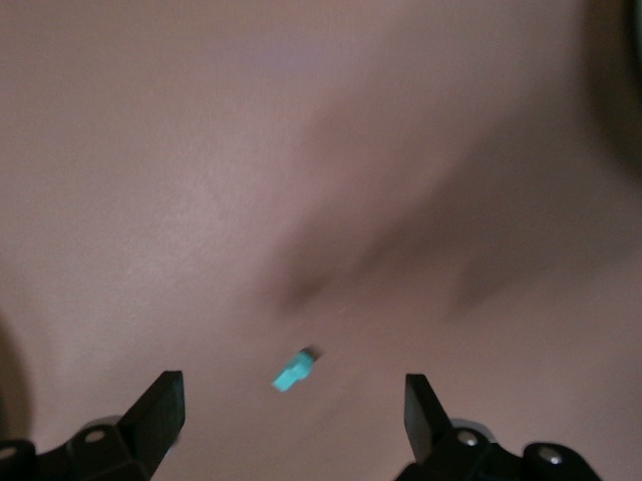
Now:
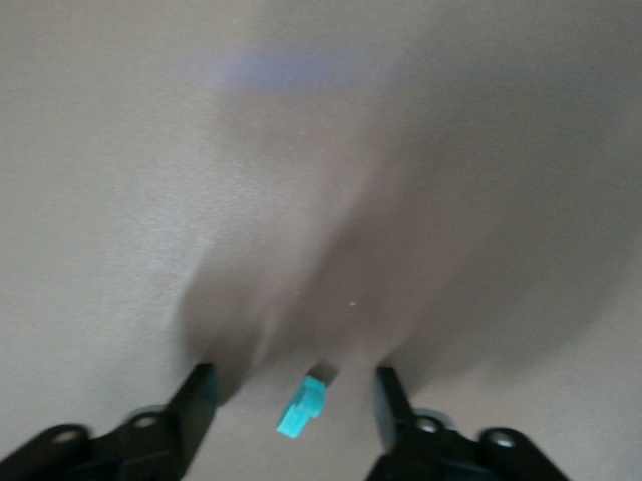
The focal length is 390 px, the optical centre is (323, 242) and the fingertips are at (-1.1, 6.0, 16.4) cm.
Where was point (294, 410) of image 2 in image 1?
[287, 373]
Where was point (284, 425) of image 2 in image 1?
[279, 381]
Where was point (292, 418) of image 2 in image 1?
[285, 378]
